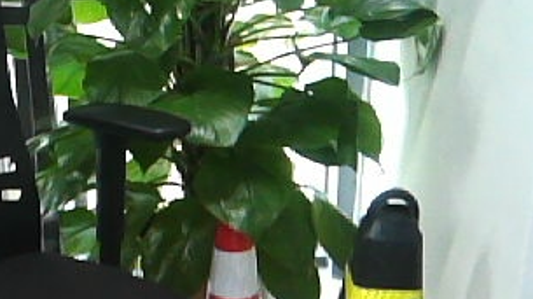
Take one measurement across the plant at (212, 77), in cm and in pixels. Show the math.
Physical span ≈ 64.3 cm
Endpoints: (50, 42), (375, 113)
Span in pixels = √((375 − 50)² + (113 − 42)²) = 333 px
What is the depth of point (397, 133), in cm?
185.6
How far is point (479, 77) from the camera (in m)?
1.389
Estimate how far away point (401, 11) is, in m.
1.620
